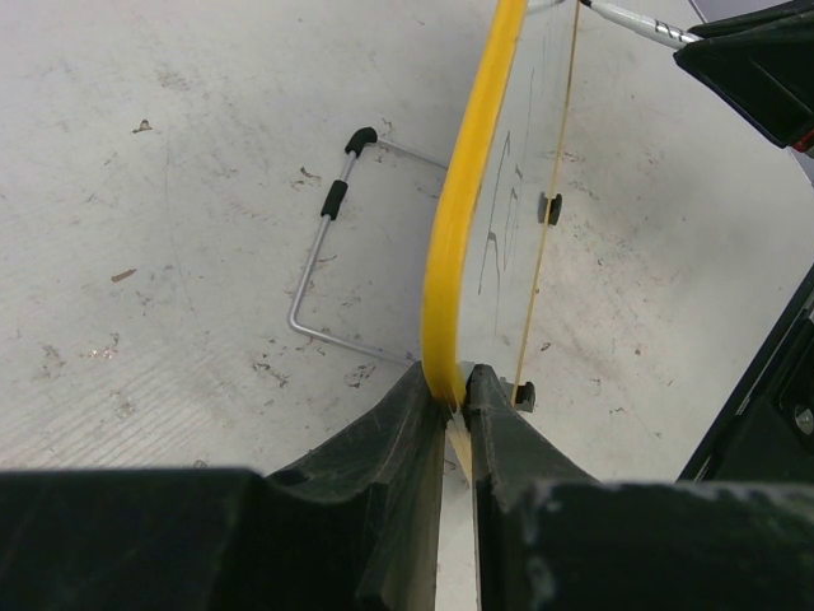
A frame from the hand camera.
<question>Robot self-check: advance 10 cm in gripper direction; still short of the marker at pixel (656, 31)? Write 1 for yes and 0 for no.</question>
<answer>1</answer>
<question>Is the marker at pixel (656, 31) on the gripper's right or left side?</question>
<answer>right</answer>
